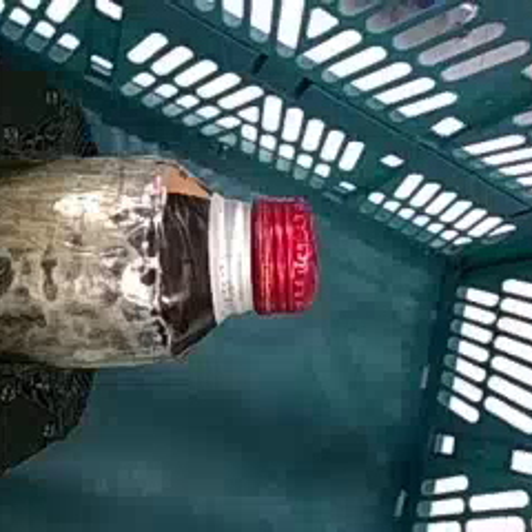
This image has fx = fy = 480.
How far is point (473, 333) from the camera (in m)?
0.363
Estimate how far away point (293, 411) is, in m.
0.327
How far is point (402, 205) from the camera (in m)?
0.329
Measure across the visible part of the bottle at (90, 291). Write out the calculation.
True span ≈ 6.5 cm
Opposite edges: (90, 158), (90, 366)
Span in the image = 366 - 158 = 208 px
